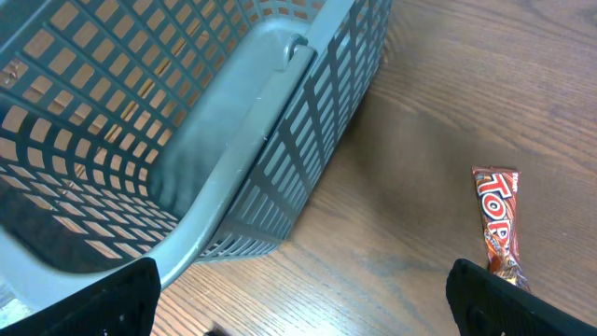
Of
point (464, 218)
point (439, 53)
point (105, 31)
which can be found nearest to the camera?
point (105, 31)

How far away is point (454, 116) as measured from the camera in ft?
1.377

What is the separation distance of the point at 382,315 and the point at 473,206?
172 millimetres

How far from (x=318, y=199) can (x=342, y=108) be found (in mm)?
138

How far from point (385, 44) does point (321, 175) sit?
245 millimetres

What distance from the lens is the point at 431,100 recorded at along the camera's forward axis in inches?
17.16

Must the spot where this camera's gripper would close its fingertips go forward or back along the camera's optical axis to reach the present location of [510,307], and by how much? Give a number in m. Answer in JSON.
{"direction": "back", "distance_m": 0.027}

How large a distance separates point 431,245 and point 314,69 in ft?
0.944

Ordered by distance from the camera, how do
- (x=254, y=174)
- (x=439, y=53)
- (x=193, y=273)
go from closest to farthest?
(x=254, y=174) < (x=193, y=273) < (x=439, y=53)

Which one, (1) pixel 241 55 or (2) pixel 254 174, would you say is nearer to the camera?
(2) pixel 254 174

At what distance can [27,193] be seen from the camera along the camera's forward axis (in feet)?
0.735

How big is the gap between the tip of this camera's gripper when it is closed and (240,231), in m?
0.129

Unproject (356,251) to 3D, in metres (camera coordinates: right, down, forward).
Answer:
(0.070, 0.105, 0.381)

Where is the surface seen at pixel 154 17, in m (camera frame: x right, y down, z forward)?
(-0.180, -0.185, 0.368)

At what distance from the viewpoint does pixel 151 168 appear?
1.437ft

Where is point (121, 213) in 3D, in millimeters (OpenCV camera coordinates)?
(-184, 46, 308)

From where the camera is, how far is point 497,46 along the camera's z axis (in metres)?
0.446

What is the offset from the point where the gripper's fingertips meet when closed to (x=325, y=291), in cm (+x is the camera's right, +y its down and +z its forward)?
(3.0, 11.8, 27.6)

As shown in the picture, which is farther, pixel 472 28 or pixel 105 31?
pixel 472 28

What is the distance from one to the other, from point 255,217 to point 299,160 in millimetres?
66

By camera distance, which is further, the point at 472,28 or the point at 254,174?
the point at 472,28

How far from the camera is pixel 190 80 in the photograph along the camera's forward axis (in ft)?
1.458

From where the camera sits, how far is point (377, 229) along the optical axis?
386mm

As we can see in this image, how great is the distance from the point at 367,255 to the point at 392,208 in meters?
0.068

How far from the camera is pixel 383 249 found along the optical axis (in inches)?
14.78

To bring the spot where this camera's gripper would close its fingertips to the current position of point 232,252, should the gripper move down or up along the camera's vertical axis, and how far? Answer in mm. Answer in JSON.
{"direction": "down", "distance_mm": 34}

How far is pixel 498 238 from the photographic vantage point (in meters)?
0.336
